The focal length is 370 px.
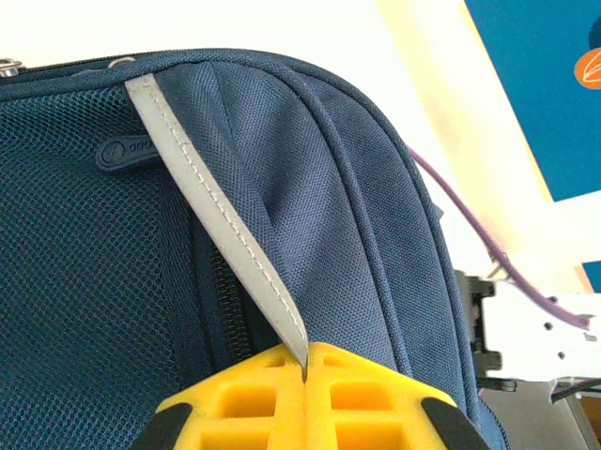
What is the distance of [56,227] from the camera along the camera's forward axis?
103 millimetres

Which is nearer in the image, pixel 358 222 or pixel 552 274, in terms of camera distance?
pixel 358 222

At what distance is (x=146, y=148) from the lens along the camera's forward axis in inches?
4.02

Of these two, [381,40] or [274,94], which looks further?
[381,40]

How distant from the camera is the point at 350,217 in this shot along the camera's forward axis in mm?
113

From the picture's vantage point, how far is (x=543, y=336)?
0.228 m

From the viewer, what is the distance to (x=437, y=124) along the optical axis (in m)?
0.794

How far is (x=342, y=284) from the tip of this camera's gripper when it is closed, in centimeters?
2.3

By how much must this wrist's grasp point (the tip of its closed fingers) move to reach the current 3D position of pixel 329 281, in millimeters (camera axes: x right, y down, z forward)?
(6, -19, 10)

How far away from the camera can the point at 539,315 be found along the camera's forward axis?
23.2 centimetres

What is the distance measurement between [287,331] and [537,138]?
0.754 meters

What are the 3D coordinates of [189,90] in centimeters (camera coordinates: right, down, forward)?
(-3.1, -3.7, 10.1)

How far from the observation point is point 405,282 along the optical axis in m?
0.120

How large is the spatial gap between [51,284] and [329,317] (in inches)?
3.02

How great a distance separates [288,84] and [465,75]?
2.396 ft

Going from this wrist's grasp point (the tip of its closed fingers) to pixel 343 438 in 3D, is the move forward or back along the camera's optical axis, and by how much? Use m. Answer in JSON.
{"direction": "back", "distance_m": 0.036}

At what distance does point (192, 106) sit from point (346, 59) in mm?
620

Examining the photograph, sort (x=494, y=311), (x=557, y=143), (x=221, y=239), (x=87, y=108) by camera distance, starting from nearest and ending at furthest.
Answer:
1. (x=221, y=239)
2. (x=87, y=108)
3. (x=494, y=311)
4. (x=557, y=143)

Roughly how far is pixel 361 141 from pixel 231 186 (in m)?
0.054

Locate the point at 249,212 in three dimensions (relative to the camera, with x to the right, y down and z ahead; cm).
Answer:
(-1.3, -0.3, 9.3)

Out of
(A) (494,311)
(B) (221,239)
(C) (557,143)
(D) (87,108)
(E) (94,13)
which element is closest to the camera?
(B) (221,239)

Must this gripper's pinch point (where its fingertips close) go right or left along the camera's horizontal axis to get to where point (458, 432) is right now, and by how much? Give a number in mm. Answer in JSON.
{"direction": "right", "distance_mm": 22}

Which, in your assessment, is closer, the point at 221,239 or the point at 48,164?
the point at 221,239

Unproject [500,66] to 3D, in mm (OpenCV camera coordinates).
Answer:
(367, -292, 674)

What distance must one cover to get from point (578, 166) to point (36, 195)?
78.1 cm

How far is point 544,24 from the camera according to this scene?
0.609 m

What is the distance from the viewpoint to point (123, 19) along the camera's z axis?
1.438 feet
